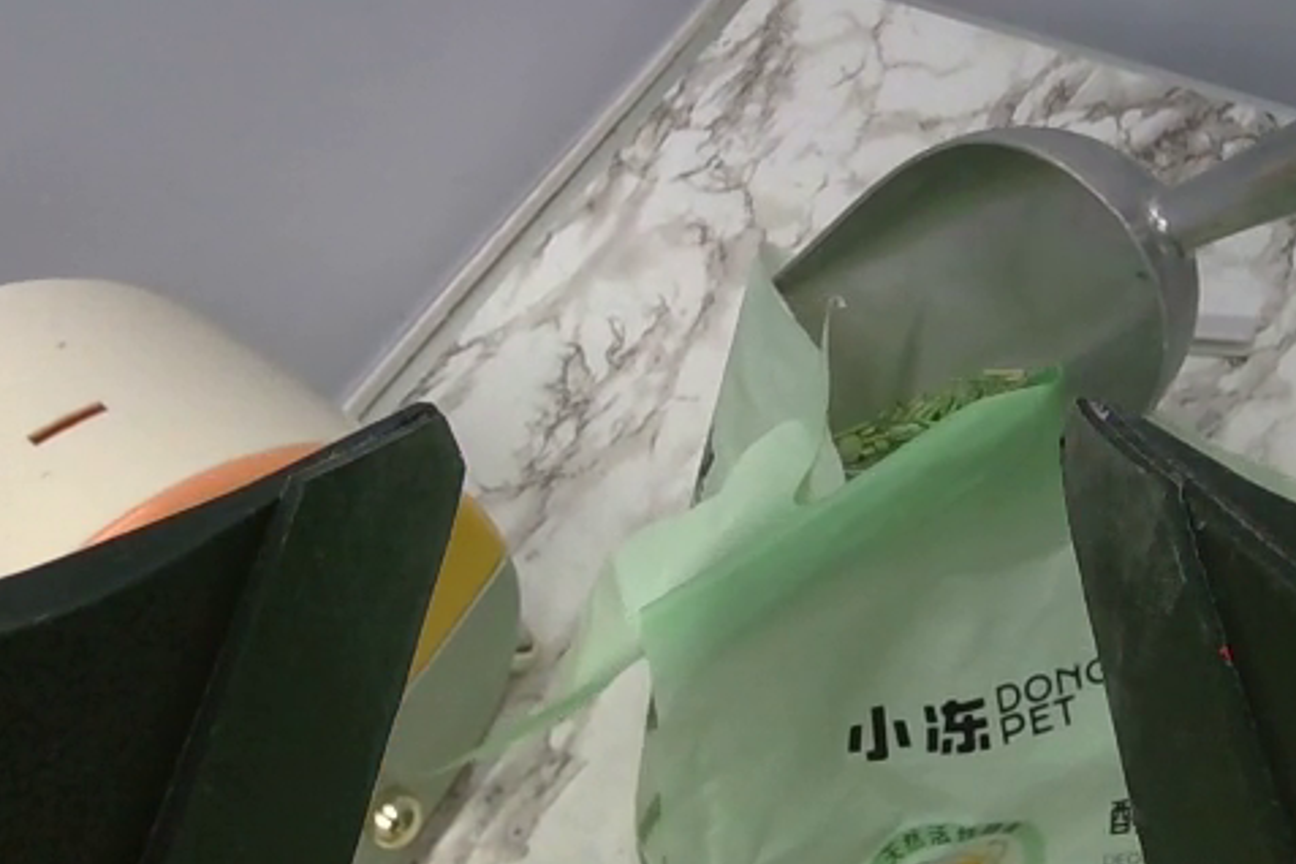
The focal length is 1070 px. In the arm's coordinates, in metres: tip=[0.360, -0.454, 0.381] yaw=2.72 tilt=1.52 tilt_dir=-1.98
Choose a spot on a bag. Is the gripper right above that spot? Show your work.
Bag: pixel (881, 753)
Spot straight below the gripper: (880, 672)
Gap right in the image ≈ -0.004 m
Gap up in the image ≈ -0.014 m
Image right, in the arm's axes = (cos(yaw), sin(yaw)) = (cos(2.72), sin(2.72)) = (-0.912, 0.409)
Image up, in the arm's axes = (-sin(yaw), cos(yaw)) = (-0.409, -0.912)
Move = gap right × image right + gap up × image up = -0.004 × (-0.912, 0.409) + (-0.014) × (-0.409, -0.912) = (0.009, 0.011) m
New position = tip + move = (0.360, -0.454) + (0.009, 0.011) = (0.369, -0.443) m
Distance to move = √(0.009² + 0.011²) = 0.014 m
Lined up (within 0.02 m)? 0.014 < 0.02, so yes
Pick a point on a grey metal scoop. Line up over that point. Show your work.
Grey metal scoop: pixel (1020, 245)
Spot straight below the gripper: (880, 672)
Gap right in the image ≈ 0.042 m
Gap up in the image ≈ 0.084 m
Image right, in the arm's axes = (cos(yaw), sin(yaw)) = (cos(2.72), sin(2.72)) = (-0.912, 0.409)
Image up, in the arm's axes = (-sin(yaw), cos(yaw)) = (-0.409, -0.912)
Move = gap right × image right + gap up × image up = 0.042 × (-0.912, 0.409) + 0.084 × (-0.409, -0.912) = (-0.073, -0.059) m
New position = tip + move = (0.360, -0.454) + (-0.073, -0.059) = (0.287, -0.513) m
Distance to move = √((-0.073)² + (-0.059)²) = 0.094 m
Already lined up (within 0.02 m)? 0.094 ≥ 0.02, so no
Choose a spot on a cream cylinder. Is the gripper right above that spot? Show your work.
Cream cylinder: pixel (82, 395)
Spot straight below the gripper: (880, 672)
Gap right in the image ≈ -0.265 m
Gap up in the image ≈ 0.109 m
Image right, in the arm's axes = (cos(yaw), sin(yaw)) = (cos(2.72), sin(2.72)) = (-0.912, 0.409)
Image up, in the arm's axes = (-sin(yaw), cos(yaw)) = (-0.409, -0.912)
Move = gap right × image right + gap up × image up = -0.265 × (-0.912, 0.409) + 0.109 × (-0.409, -0.912) = (0.197, -0.208) m
New position = tip + move = (0.360, -0.454) + (0.197, -0.208) = (0.557, -0.662) m
Distance to move = √(0.197² + (-0.208)²) = 0.286 m
Lined up (within 0.02 m)? 0.286 ≥ 0.02, so no
